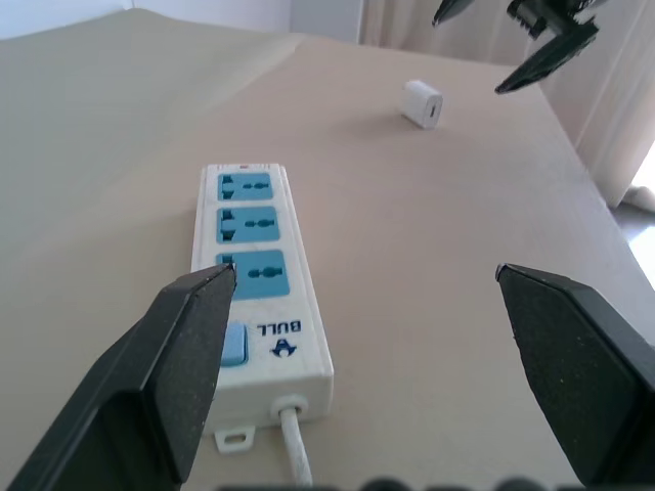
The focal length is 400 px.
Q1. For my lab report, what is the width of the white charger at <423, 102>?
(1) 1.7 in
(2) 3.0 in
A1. (1) 1.7 in

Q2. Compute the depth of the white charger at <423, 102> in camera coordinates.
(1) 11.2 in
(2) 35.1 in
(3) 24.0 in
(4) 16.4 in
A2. (4) 16.4 in

